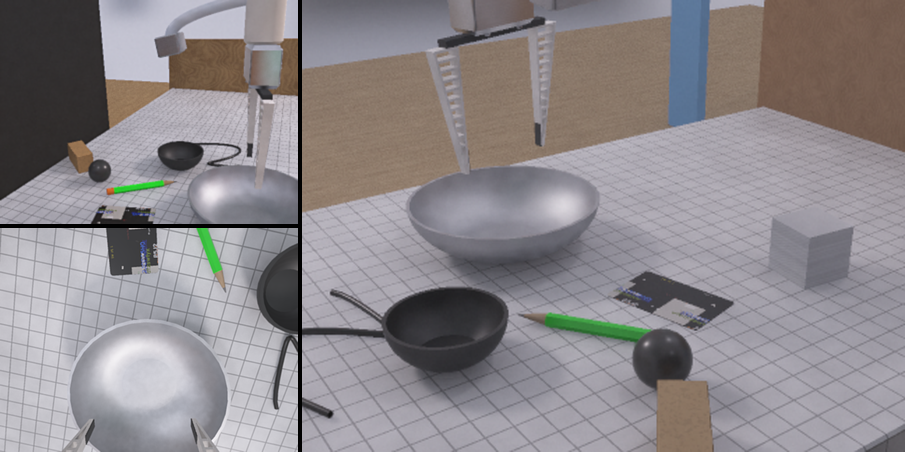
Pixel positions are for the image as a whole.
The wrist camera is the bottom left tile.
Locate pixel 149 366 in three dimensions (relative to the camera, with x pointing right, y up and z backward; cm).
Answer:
(0.1, -3.2, -23.1)

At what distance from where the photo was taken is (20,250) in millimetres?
215

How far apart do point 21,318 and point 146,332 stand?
152 millimetres

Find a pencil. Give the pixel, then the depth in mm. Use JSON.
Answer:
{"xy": [212, 255], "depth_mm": 198}

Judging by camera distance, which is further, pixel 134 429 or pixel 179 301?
pixel 134 429

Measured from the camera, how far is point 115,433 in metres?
0.233

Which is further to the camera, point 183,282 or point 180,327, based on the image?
point 183,282

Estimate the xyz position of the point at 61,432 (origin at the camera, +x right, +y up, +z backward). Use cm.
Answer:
(-11.8, -12.4, -25.9)

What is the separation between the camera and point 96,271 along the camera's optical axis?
0.216 meters

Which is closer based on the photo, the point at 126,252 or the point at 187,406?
the point at 126,252

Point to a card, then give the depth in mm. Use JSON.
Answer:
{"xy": [132, 250], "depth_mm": 209}

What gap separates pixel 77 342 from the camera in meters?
0.233

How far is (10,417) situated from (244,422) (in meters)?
0.308

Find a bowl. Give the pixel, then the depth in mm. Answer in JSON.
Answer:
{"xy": [148, 388], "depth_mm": 237}

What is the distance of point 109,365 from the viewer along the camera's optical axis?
229 millimetres

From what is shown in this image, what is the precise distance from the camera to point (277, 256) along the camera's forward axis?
0.175 meters

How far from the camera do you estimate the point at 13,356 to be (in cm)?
24.0

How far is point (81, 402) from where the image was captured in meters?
0.216

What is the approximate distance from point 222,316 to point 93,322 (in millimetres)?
151

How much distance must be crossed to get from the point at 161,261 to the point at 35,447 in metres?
0.294
